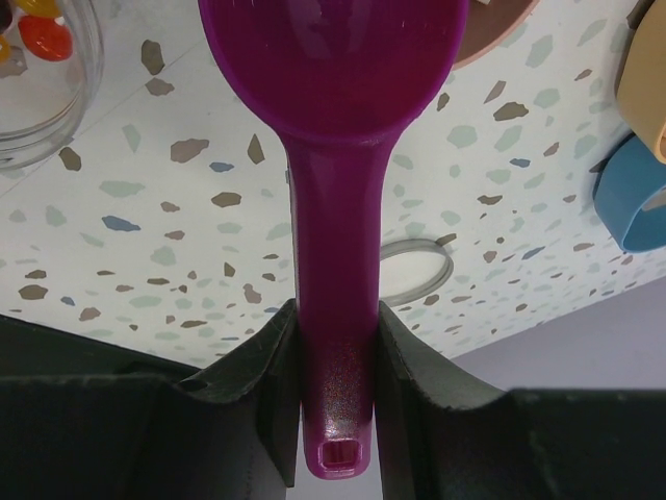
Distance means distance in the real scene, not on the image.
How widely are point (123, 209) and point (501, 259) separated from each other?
0.29m

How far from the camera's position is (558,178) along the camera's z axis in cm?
28.0

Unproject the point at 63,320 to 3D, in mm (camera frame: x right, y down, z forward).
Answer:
(-198, 46, 290)

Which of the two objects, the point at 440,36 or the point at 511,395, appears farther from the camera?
the point at 440,36

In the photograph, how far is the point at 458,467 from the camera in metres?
0.05

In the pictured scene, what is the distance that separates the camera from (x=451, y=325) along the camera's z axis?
0.46m

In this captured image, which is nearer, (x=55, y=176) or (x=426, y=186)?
(x=55, y=176)

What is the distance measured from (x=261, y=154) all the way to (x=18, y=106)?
101 millimetres

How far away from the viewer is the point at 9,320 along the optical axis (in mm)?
274

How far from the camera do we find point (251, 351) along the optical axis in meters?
0.09

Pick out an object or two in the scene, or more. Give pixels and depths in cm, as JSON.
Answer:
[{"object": "purple scoop", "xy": [333, 156], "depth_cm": 9.2}]

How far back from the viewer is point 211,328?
13.64 inches

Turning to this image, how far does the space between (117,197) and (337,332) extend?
0.521 feet

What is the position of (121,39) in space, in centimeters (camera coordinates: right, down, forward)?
(-8.2, -8.1, 15.0)

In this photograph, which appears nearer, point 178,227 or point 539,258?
point 178,227

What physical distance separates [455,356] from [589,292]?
7.36 inches

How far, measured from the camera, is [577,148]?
257 mm

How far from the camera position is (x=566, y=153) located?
0.26m
